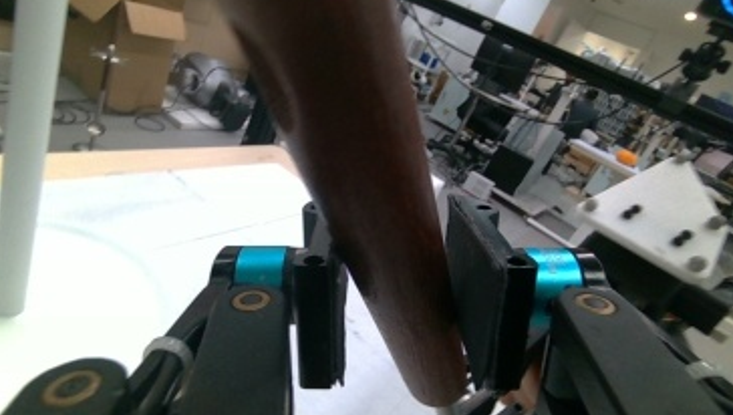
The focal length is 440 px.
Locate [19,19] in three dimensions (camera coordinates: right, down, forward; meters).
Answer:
(-0.162, -0.088, 0.199)

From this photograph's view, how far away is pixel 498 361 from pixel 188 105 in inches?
104.08

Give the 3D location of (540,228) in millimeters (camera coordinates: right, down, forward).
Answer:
(1284, 157, 3258)

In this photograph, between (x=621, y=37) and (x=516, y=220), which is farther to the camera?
(x=621, y=37)

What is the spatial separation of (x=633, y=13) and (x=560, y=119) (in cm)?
181.6

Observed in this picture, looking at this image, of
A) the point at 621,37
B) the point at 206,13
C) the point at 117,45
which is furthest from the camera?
the point at 621,37

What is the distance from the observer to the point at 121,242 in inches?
15.35

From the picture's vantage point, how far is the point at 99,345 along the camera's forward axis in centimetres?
28.3

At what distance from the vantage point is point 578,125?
351.2cm

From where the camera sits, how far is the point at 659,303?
0.582 ft

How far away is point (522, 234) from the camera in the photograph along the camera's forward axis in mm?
3026

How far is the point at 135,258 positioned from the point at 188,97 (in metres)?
2.304

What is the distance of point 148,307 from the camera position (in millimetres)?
328

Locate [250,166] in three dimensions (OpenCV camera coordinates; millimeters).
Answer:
(-172, -61, 646)

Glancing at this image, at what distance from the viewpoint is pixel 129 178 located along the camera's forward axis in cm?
48.2

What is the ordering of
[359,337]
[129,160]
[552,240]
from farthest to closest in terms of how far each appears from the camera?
[552,240] > [129,160] > [359,337]

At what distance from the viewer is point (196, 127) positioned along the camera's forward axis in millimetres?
2286

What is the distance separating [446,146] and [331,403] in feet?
12.208

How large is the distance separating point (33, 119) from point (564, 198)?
14.618 ft

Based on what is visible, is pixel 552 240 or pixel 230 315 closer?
pixel 230 315

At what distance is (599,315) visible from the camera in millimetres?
69

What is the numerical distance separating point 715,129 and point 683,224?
917 millimetres

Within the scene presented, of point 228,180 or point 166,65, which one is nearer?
point 228,180
